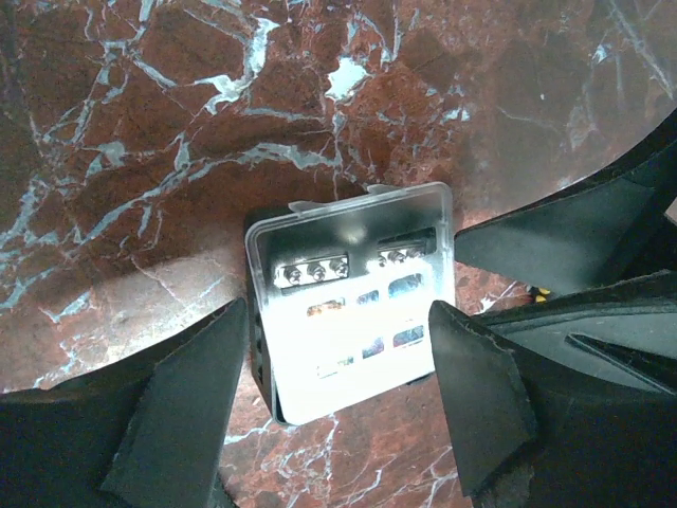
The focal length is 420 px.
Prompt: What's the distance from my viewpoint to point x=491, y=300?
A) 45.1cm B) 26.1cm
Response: B

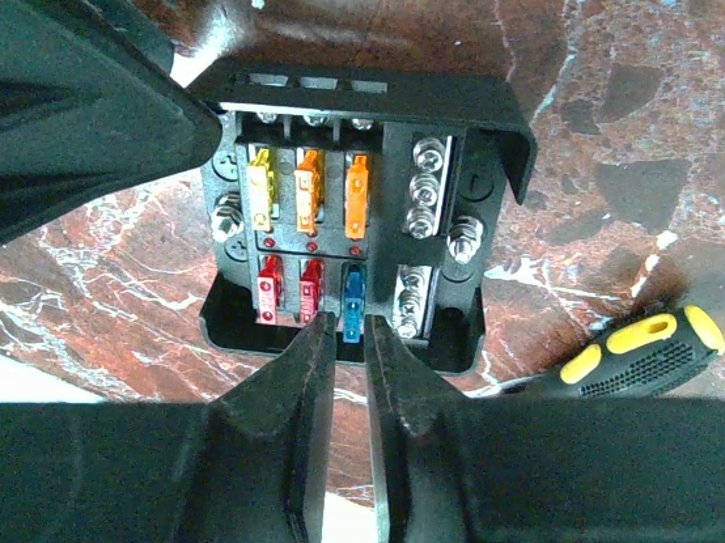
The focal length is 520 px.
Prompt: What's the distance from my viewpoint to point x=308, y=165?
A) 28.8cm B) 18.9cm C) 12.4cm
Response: C

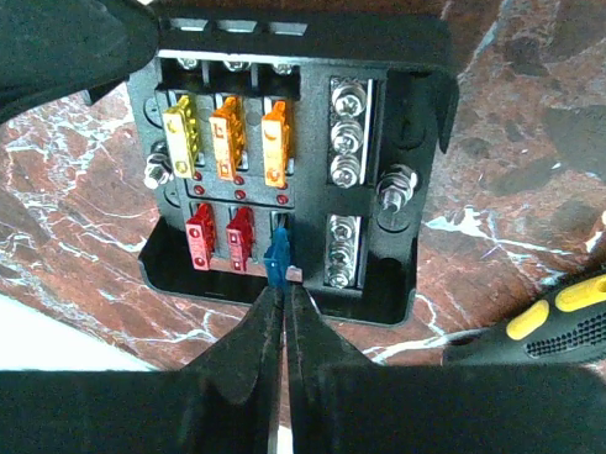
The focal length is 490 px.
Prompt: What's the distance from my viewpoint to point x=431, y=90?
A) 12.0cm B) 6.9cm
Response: A

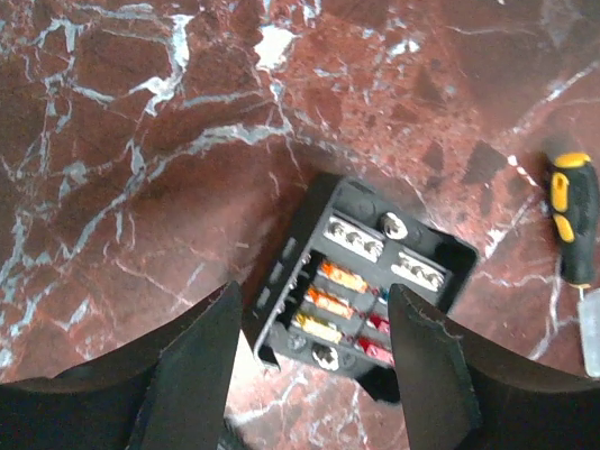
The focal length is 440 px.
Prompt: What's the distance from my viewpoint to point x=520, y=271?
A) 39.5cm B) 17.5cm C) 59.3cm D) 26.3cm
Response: D

